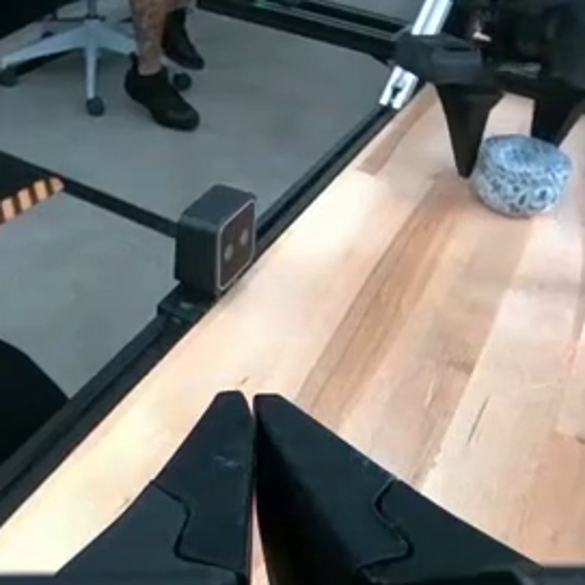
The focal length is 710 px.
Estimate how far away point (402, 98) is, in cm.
62.8
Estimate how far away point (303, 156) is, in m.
2.245
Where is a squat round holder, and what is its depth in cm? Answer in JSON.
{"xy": [519, 175], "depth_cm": 48.6}
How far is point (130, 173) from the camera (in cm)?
209.9
